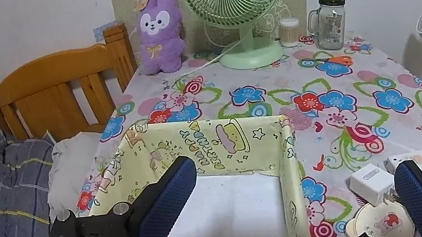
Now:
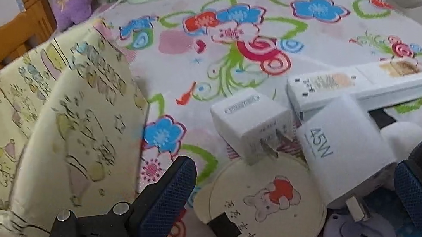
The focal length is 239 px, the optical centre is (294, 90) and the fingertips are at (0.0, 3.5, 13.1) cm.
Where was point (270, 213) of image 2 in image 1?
[388, 231]
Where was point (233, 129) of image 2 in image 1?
[372, 189]
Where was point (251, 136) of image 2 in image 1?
[381, 192]
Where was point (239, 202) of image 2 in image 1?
[372, 226]
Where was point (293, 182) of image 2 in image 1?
[397, 215]
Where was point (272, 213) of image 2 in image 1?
[389, 230]
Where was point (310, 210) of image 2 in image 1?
[407, 228]
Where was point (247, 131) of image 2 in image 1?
[381, 189]
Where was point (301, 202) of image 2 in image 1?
[402, 224]
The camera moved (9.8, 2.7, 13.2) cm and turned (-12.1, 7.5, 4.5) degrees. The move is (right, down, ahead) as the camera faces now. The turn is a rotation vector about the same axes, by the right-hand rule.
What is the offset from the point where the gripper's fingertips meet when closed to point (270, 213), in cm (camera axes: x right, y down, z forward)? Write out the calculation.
In image 1: (388, 231)
Lens distortion: too large to triangulate
Depth by eye ≈ 12.6 cm
Right of the camera ≈ -1.4 cm
Down from the camera ≈ 7.2 cm
Offset = (right, down, depth) − fingertips = (-1.4, 7.2, 12.6) − (0.0, 3.5, 13.1) = (-1.4, 3.7, -0.5) cm
Between the fingers? no
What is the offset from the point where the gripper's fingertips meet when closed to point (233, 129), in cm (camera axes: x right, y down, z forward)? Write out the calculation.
In image 1: (372, 189)
Lens distortion: too large to triangulate
Depth by eye ≈ 14.0 cm
Right of the camera = (x − centre x) × depth / focal length = (233 − 294) × 14.0 / 239 = -3.6 cm
Down from the camera = (y − centre y) × depth / focal length = (129 − 90) × 14.0 / 239 = 2.3 cm
Offset = (right, down, depth) − fingertips = (-3.6, 2.3, 14.0) − (0.0, 3.5, 13.1) = (-3.6, -1.2, 0.9) cm
Between the fingers? maybe
